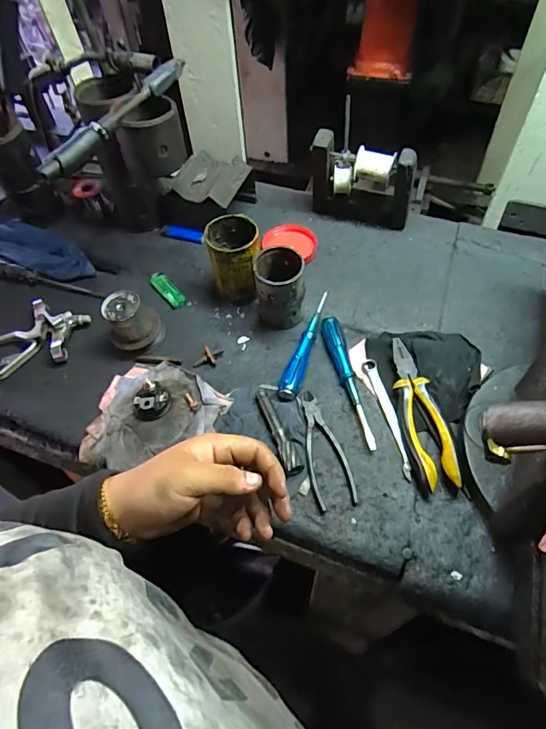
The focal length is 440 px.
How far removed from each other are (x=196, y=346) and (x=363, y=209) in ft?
1.215

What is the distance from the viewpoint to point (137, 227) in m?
0.788

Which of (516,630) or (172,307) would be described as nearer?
(516,630)

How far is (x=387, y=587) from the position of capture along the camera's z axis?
51.0 centimetres

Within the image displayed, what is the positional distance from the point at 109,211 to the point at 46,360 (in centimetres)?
32.5

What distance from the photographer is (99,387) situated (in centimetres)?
62.5

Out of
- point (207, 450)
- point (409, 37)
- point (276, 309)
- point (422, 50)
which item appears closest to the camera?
point (207, 450)

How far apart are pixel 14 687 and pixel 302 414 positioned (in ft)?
1.362

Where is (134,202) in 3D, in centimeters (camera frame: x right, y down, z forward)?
(-23.4, -28.0, 73.6)

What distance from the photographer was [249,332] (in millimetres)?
651

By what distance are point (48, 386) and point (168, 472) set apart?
40.1 centimetres

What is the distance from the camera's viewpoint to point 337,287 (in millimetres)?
683

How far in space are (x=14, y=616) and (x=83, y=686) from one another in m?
0.041

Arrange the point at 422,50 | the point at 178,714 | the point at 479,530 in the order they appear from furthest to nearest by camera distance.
the point at 422,50
the point at 479,530
the point at 178,714

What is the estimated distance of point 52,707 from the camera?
17.9 centimetres

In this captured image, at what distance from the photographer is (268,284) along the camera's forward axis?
569 mm

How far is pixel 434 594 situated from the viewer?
18.19 inches

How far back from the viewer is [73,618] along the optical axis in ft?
0.699

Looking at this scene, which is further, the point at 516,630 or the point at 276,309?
the point at 276,309

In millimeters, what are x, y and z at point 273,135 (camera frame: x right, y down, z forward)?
(3, -669, 1218)

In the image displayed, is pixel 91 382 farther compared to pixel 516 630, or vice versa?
pixel 91 382

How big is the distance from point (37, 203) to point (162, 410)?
480 millimetres

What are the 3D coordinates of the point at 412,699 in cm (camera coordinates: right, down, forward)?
(31.4, 73.6, 105.3)
